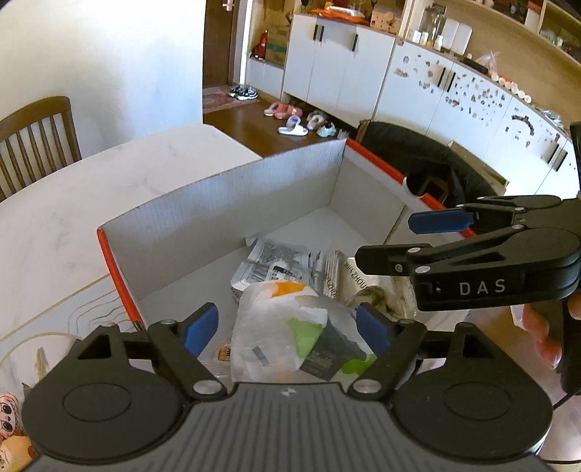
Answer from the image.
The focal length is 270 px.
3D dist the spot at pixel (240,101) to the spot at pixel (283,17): 100.7 centimeters
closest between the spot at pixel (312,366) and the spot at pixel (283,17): the spot at pixel (312,366)
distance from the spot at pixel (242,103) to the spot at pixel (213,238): 259.0 centimeters
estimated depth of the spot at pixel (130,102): 87.2 centimeters
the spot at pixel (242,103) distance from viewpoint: 242.6 centimeters
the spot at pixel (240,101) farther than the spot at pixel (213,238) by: 218.5 centimeters
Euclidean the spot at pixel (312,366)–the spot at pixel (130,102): 117.4 centimeters
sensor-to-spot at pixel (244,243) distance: 30.9 centimeters
